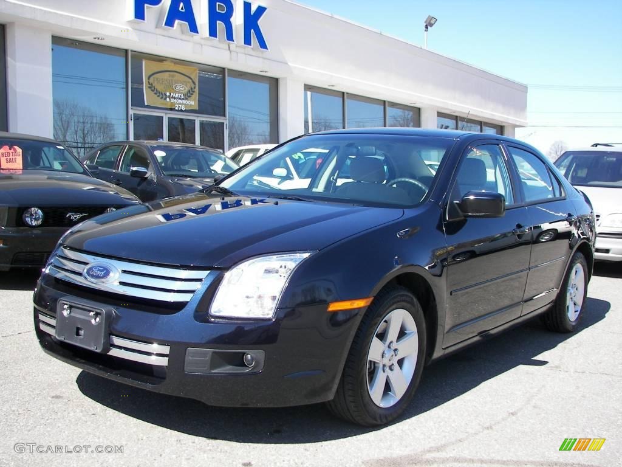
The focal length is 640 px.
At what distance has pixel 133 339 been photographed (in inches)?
109

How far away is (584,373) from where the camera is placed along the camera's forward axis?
429 centimetres

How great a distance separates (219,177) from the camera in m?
4.86

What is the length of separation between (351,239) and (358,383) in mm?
675

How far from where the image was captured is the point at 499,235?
405 centimetres

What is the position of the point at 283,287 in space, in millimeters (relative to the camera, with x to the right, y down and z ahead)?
(-120, 234, 2779)

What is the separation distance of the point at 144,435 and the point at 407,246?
1576 mm

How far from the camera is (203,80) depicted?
1661 centimetres

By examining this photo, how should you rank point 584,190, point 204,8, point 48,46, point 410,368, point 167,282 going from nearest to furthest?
point 167,282 → point 410,368 → point 584,190 → point 48,46 → point 204,8

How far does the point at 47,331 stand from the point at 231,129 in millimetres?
14819

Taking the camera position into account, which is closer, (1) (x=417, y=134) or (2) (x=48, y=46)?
(1) (x=417, y=134)

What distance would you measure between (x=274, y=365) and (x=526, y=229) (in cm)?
237

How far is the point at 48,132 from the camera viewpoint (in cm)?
1292

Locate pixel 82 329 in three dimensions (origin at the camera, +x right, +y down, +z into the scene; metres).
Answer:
(-1.05, 0.44, 2.94)

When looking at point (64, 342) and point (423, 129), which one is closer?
point (64, 342)

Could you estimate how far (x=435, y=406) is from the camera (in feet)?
11.6

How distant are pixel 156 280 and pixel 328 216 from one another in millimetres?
976

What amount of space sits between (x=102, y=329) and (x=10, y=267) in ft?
10.9

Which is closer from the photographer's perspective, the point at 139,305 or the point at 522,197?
the point at 139,305

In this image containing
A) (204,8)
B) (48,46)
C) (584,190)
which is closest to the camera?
(584,190)

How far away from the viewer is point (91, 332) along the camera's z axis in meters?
2.89

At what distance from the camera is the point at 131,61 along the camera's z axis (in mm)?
14828

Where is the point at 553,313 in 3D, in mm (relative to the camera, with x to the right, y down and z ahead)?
(1954, 645, 5148)
